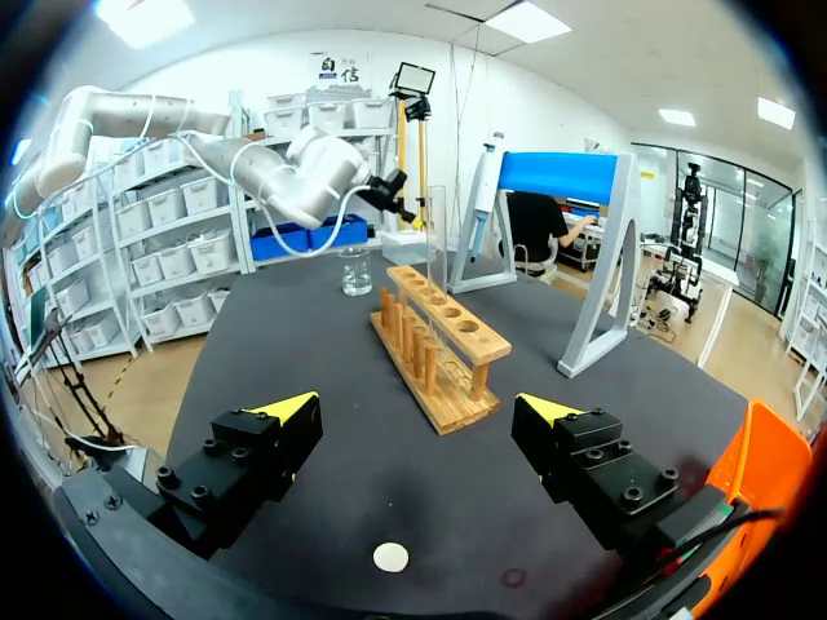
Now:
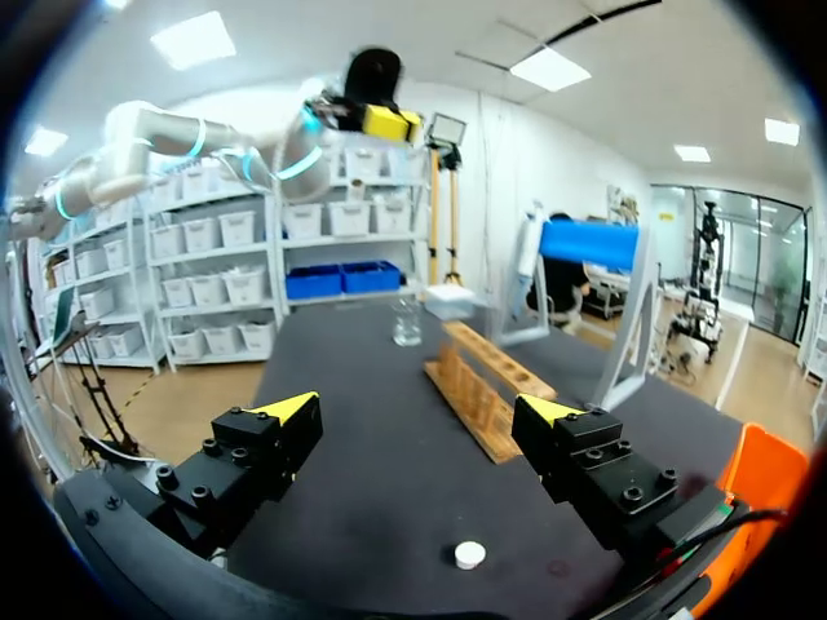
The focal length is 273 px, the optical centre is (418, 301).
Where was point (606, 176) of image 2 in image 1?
[585, 130]
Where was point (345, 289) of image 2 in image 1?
[311, 246]
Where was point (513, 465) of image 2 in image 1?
[462, 439]
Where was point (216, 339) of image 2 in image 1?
[188, 310]
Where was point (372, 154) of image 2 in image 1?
[336, 107]
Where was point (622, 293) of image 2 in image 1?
[599, 244]
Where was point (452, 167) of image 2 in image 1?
[421, 116]
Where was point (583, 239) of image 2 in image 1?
[550, 169]
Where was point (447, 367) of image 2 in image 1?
[390, 316]
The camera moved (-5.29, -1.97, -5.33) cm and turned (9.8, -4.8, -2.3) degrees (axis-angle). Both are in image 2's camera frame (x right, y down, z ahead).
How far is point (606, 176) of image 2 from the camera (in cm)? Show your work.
In image 1: (585, 130)
Lens distortion: too large to triangulate
Depth by eye: about 325.5 cm
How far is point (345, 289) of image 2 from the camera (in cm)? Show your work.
In image 1: (311, 246)
Lens distortion: small
Corrected for the turn = (311, 246) rotated by (-9.8, 4.8, 2.3) degrees = (340, 291)
Disparity in x = 340 - 345 = -5 px, too small to triangulate
Depth by eye: about 191.7 cm
